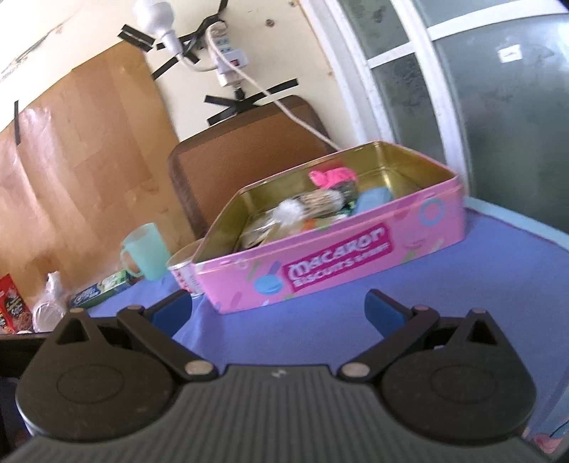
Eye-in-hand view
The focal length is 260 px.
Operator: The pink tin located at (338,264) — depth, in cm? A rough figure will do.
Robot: 24 cm
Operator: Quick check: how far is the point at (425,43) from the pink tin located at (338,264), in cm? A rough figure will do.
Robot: 38 cm
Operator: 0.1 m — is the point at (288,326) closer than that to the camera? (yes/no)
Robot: no
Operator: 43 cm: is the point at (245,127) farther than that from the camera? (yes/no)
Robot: yes
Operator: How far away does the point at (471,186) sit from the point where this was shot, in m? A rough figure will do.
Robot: 0.38 m
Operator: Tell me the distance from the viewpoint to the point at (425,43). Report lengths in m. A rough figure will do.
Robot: 0.30 m
